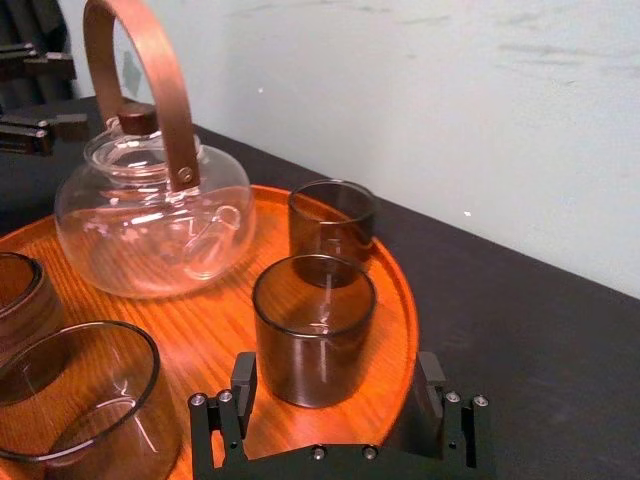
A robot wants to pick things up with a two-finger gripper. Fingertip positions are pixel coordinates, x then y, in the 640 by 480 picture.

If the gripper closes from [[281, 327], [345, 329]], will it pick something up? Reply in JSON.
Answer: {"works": false, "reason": "too_narrow"}

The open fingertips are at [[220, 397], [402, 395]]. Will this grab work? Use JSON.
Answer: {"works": false, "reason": "slips"}

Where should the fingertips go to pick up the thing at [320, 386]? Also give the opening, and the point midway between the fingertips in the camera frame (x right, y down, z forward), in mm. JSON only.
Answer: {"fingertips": [[236, 325], [390, 330]], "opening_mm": 88, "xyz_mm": [-5, 47, 225]}

